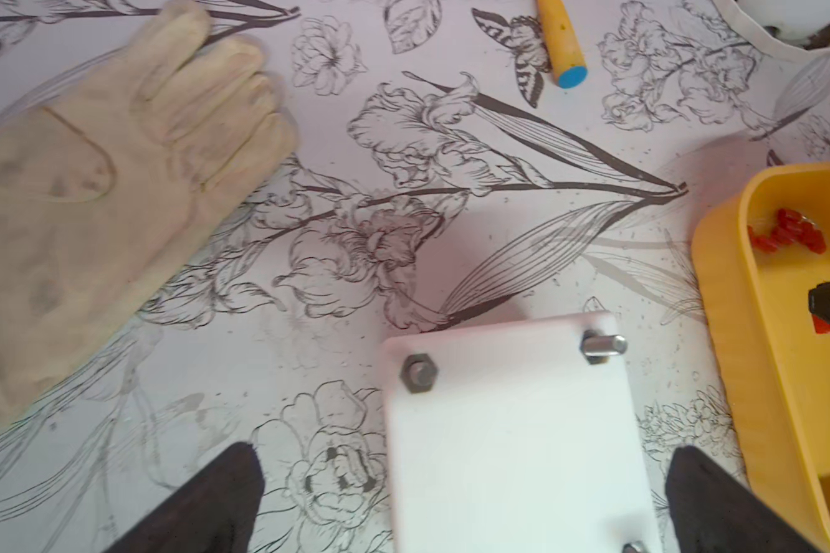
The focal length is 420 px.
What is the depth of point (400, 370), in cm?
16.9
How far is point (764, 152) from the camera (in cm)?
38.1
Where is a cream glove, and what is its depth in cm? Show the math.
Pixel: (40, 232)
Edges: (17, 117), (156, 289)
Size in the image = sqrt((156 - 17)^2 + (289 - 117)^2) = 221 px
Actual size: about 13.4 cm
Depth = focal length * actual size / size in the image = 420 * 13.4 / 221 = 25.5 cm
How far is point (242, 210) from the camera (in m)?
0.279
